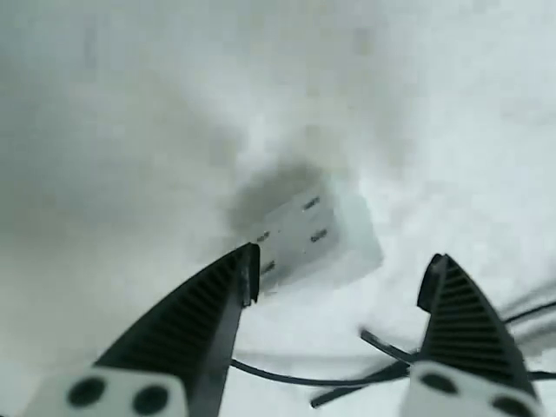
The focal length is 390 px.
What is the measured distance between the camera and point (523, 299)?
0.578ft

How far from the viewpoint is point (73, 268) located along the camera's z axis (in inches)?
7.18

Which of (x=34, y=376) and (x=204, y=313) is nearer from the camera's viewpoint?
(x=204, y=313)

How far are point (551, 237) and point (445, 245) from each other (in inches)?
1.69

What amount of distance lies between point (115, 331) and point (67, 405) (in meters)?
0.147

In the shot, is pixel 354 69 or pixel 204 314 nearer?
pixel 204 314

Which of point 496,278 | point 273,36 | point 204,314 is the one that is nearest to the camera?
point 204,314

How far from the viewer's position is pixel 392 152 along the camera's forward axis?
0.149m

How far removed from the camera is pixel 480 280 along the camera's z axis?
17.1cm

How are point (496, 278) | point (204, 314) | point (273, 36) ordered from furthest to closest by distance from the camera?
point (496, 278)
point (273, 36)
point (204, 314)

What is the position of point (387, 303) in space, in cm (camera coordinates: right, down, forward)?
(5.2, 4.6, 18.0)

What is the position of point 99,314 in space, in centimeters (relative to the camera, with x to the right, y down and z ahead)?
(-8.6, 5.5, 19.6)

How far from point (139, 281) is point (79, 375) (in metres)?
0.117

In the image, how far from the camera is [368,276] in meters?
0.174

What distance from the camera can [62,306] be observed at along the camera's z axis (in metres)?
0.194

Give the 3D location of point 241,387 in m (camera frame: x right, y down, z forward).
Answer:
(-0.017, 0.101, 0.215)

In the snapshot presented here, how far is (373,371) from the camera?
204mm

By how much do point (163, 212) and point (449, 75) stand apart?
0.120 m

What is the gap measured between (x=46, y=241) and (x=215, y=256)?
0.074 metres

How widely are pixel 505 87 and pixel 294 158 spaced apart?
0.248 feet

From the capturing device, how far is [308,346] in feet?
0.646

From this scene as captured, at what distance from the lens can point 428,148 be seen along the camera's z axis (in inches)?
5.78

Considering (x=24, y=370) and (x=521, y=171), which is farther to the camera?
(x=24, y=370)
